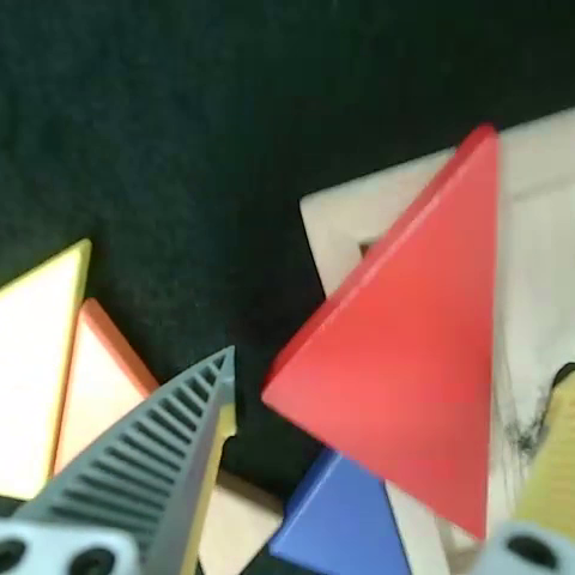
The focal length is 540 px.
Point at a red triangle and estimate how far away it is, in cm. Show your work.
Position in the image: (382, 376)
Endpoints: (305, 325), (491, 332)
Size in pixels = sqrt((491 - 305)^2 + (332 - 325)^2) = 186 px
True size: about 3.8 cm
Depth = focal length * true size / size in pixels = 540 * 3.8 / 186 = 11.0 cm
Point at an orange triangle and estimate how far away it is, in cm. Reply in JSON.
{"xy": [110, 380], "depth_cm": 12.3}
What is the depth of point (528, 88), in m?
0.10
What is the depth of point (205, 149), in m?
0.11
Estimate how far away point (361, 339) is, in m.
0.11
